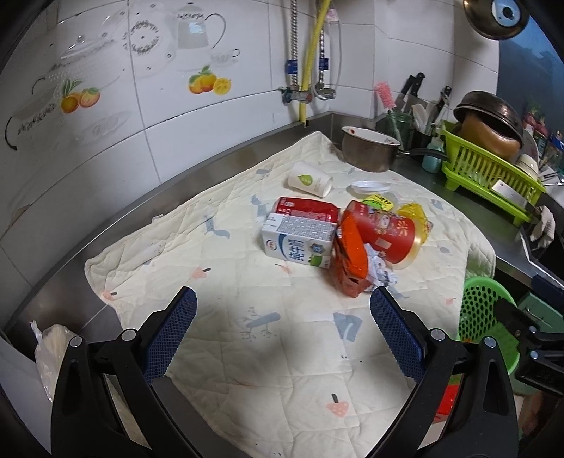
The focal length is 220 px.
**check: width of the white milk carton < 100 mm? Yes or no?**
yes

**distance camera the white paper cup
A rough figure will do.**
464 mm

**Find the depth of the white milk carton. A rough figure will do.**
314 mm

